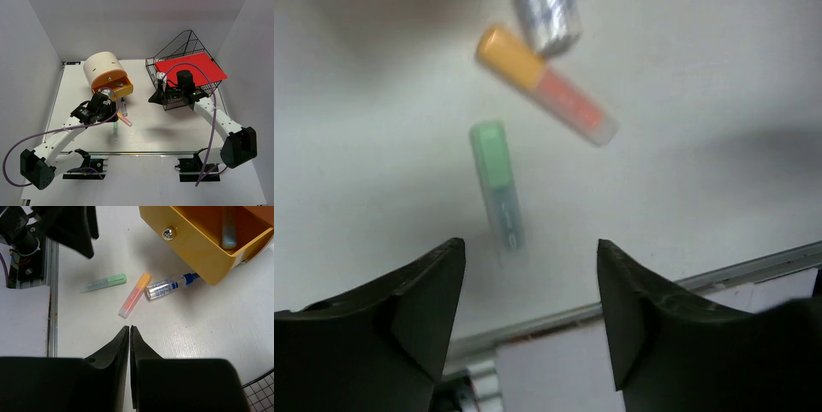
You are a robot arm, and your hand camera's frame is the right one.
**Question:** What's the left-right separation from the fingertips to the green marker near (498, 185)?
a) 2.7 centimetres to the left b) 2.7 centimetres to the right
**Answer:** a) 2.7 centimetres to the left

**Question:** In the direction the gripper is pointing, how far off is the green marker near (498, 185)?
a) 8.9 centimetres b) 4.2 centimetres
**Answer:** a) 8.9 centimetres

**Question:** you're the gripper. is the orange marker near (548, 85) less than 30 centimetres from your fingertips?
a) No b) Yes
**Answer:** b) Yes

